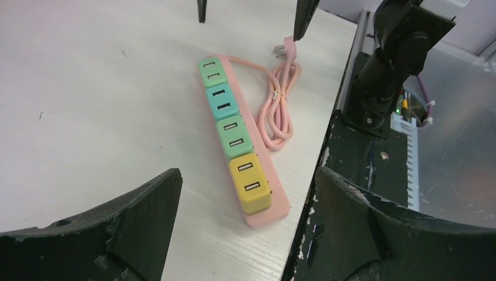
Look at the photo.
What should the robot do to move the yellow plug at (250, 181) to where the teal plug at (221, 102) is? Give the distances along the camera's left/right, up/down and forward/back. 2.8 cm to the left; 6.9 cm up; 4.1 cm forward
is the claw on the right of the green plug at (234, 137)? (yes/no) yes
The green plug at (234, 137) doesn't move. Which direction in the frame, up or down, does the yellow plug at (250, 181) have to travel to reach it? up
